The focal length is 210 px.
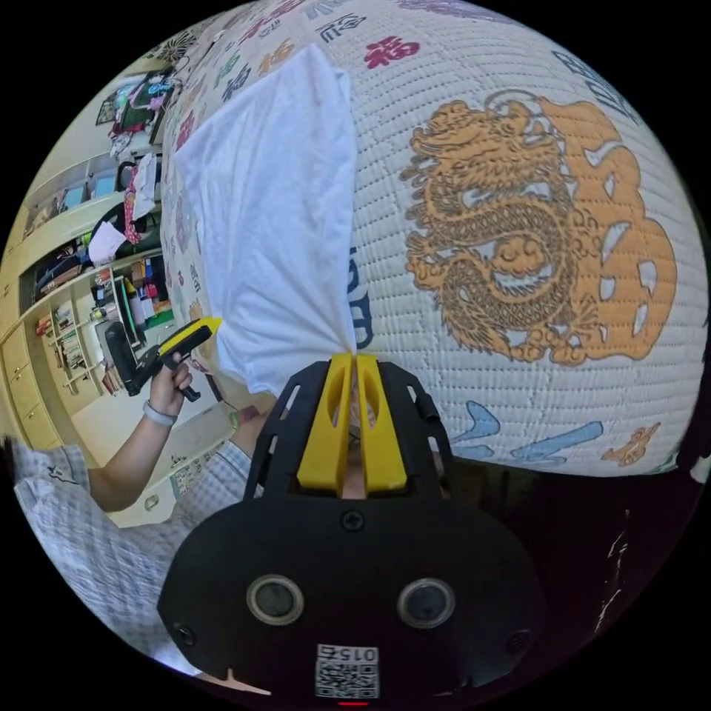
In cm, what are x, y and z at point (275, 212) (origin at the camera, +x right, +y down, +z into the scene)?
(-8.0, -14.4, 16.3)

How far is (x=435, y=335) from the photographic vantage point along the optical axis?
14.5cm

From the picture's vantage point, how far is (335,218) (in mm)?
140

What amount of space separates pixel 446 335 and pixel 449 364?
0.022 meters

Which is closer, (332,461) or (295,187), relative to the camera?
(332,461)

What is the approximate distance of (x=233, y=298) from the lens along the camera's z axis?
256 millimetres

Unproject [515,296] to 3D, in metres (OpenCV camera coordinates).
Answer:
(0.096, -0.039, 0.101)

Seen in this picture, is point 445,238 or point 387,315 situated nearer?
point 445,238

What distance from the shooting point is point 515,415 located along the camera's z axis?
0.419 feet

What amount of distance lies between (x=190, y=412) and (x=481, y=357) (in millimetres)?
3479

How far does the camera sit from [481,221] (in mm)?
93

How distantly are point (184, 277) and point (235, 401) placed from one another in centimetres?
240.1

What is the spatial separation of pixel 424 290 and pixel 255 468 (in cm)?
14.1

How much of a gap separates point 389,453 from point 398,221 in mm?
141

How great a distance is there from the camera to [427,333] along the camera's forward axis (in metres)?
0.148

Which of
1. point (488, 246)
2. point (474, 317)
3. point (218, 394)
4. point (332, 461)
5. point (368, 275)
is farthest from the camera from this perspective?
point (218, 394)

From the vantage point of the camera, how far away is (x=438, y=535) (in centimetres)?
4.0

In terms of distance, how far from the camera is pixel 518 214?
3.04 inches

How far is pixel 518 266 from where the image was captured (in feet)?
0.302

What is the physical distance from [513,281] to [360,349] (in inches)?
5.28

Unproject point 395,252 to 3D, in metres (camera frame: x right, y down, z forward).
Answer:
(0.026, -0.078, 0.135)

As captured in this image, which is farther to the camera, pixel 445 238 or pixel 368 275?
pixel 368 275

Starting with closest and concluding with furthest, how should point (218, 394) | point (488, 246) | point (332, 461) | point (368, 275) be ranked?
point (332, 461), point (488, 246), point (368, 275), point (218, 394)
